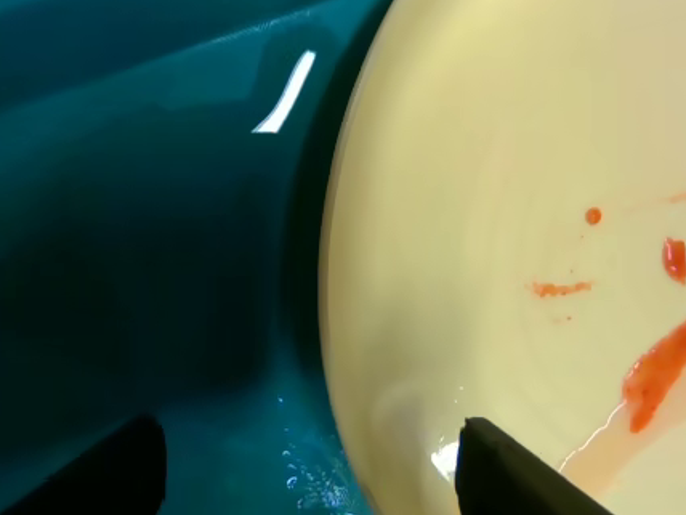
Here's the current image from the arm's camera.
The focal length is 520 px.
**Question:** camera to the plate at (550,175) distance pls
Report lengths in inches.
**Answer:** It's roughly 4.6 in from the lens.

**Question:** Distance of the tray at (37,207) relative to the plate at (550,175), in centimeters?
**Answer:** That's roughly 10.7 cm.

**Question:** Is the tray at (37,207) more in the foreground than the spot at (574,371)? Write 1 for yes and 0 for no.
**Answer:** 1

